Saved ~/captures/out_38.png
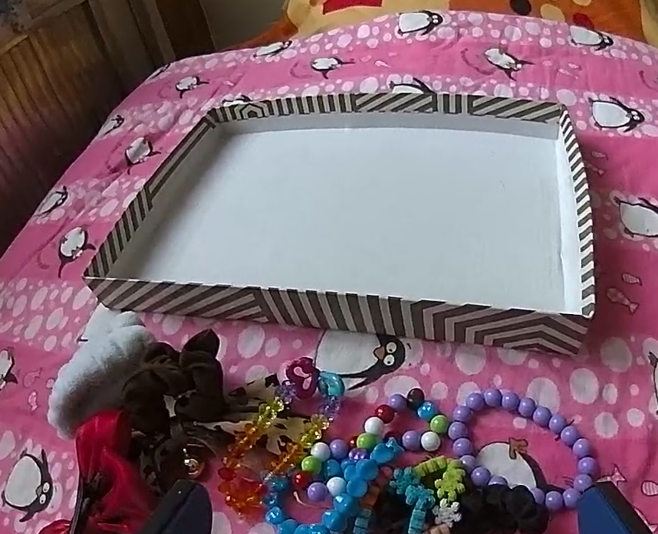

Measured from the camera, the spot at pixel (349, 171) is 37.8 centimetres away.
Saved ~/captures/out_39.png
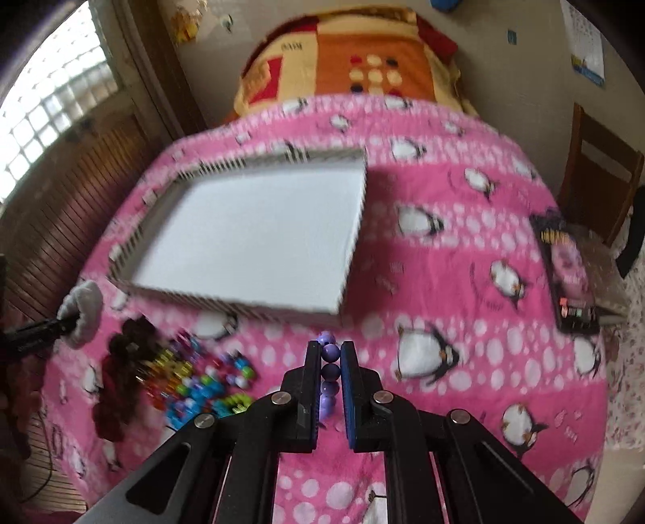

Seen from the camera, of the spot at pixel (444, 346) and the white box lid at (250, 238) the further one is the white box lid at (250, 238).
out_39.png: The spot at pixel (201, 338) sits 21.7 centimetres from the camera.
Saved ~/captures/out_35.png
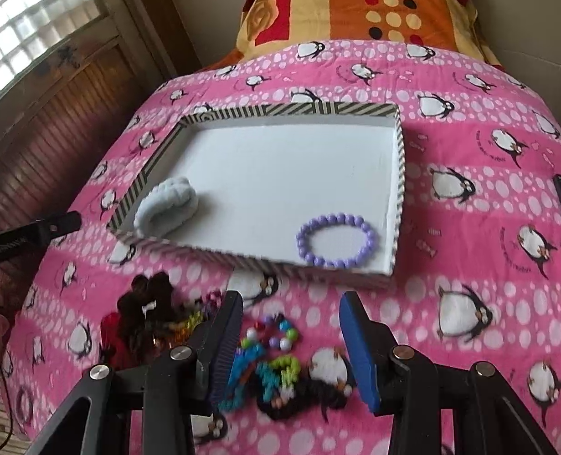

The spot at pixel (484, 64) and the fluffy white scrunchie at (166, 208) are 55.6 centimetres apart.
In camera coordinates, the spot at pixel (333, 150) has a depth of 32.7 centimetres.
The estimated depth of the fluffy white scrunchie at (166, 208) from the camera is 29.6 centimetres.
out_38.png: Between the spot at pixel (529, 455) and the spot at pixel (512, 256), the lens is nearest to the spot at pixel (529, 455).
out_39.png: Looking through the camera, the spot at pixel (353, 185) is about 29.2 centimetres away.
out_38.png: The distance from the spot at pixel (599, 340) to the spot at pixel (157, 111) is 53.0 centimetres.
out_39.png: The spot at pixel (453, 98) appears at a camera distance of 35.3 centimetres.
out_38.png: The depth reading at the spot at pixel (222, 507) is 21.1 centimetres.
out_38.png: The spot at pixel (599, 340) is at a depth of 23.2 centimetres.
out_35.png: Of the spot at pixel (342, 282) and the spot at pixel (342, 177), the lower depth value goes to the spot at pixel (342, 282).
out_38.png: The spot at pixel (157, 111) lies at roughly 53.8 centimetres from the camera.
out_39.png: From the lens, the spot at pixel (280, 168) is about 32.6 centimetres away.
